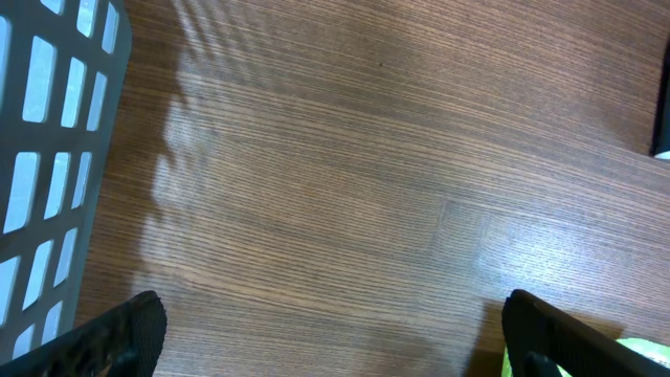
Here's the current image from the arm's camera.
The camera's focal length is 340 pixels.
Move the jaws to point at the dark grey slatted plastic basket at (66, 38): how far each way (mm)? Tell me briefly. About 110 millimeters to the left and 67 millimeters up.
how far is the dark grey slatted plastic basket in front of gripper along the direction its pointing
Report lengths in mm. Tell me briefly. 79 millimeters in the pointing direction.
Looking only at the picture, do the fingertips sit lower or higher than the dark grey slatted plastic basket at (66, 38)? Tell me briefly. In the picture, the fingertips appear lower than the dark grey slatted plastic basket at (66, 38).
